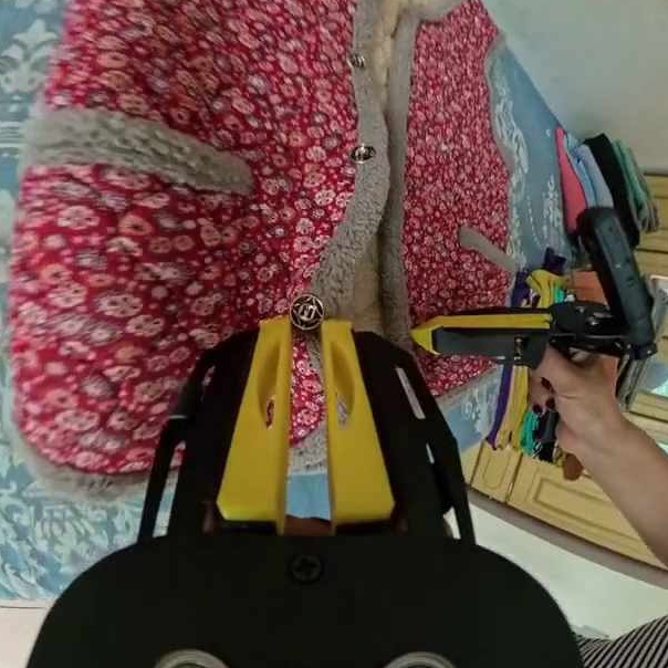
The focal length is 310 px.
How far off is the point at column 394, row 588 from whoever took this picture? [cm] 4.5 cm.
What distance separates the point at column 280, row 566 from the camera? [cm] 4.7 cm.
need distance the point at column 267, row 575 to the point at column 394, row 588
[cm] 2.3 cm.
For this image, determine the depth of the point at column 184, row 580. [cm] 4.2 cm.
